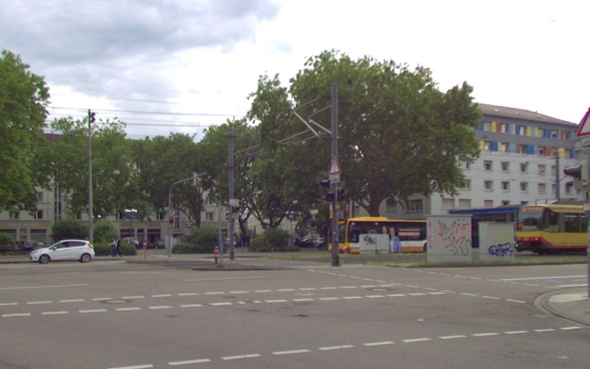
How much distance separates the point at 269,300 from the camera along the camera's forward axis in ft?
42.2

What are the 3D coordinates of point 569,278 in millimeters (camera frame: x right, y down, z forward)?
(9804, 3349, 20660)

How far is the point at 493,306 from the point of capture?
12.7m

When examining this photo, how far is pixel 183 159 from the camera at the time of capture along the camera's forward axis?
75.3 metres

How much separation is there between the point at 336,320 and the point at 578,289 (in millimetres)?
10203

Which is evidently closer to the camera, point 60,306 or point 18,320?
point 18,320

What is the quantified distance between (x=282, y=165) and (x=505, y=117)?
42.9m

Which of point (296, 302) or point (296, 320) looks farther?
point (296, 302)

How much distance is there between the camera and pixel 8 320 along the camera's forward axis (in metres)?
9.04

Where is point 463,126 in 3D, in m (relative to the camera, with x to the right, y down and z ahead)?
(17.45, -5.80, 59.88)

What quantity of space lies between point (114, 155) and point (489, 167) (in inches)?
2121

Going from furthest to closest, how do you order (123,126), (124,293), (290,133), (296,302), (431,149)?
(123,126), (290,133), (431,149), (124,293), (296,302)

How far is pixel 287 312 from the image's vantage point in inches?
418

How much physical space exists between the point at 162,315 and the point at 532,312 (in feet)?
25.3

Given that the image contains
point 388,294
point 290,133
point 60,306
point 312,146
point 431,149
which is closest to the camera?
point 60,306

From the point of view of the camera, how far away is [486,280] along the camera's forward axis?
19534mm

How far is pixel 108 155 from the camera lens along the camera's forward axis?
6733 centimetres

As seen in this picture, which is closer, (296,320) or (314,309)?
(296,320)

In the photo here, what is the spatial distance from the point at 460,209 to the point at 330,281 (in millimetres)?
65418

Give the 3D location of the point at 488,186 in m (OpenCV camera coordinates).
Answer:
(28.11, 0.51, 83.72)

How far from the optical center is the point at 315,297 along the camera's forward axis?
1364 centimetres

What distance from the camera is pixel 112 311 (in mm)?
10439

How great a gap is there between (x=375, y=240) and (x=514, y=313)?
26317mm
